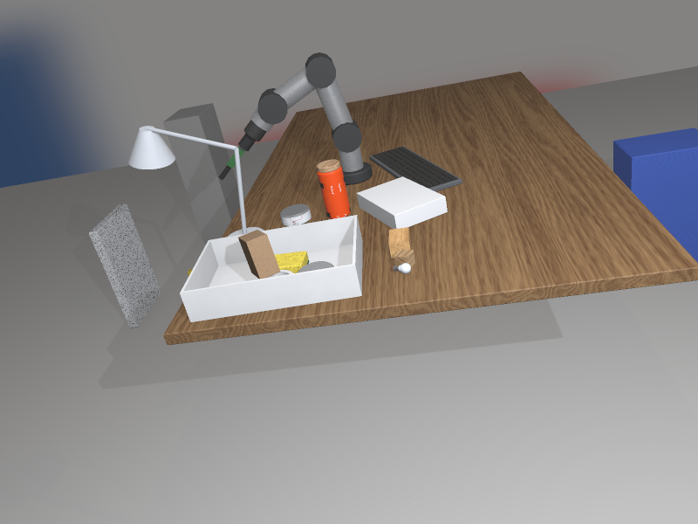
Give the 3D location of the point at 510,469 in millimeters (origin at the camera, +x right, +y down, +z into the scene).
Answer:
(509, 652, 1876)

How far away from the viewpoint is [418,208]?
1505 mm

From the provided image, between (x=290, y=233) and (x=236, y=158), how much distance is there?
23.3 centimetres

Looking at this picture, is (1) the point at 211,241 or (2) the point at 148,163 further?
(2) the point at 148,163

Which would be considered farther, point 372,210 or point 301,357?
point 301,357

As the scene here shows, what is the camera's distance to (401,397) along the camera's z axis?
226.8cm

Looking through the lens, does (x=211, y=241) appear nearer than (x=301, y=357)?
Yes

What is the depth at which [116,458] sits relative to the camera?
227.8cm

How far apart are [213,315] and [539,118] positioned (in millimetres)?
1396

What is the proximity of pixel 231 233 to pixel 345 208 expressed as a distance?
0.33m

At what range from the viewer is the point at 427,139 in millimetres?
2131

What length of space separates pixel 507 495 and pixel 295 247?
3.292 feet

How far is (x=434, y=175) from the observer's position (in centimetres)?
174.9

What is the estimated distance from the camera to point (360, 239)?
1.45 metres

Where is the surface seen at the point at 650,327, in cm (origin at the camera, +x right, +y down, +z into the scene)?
(118.4, 25.9, 234.3)

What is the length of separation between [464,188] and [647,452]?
1003mm

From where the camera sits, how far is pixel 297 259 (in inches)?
55.00

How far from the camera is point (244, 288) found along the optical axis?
4.128 ft

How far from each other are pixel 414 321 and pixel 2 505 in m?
1.76

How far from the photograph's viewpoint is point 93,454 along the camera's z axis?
2326 mm

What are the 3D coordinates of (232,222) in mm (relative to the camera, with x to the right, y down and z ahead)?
(-349, -119, 1785)

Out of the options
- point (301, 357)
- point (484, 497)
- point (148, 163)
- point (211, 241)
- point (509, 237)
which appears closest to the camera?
point (509, 237)

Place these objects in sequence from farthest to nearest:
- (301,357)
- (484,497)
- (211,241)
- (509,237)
(301,357), (484,497), (211,241), (509,237)
